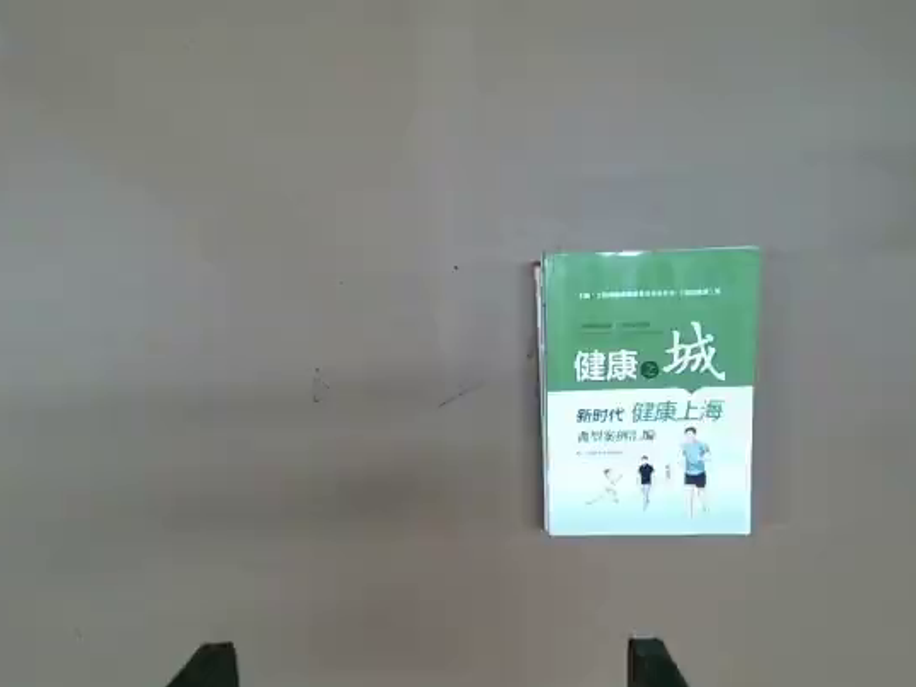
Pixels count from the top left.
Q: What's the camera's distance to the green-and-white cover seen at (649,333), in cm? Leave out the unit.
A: 54.3
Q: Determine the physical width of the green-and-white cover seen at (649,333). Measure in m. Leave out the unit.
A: 0.174
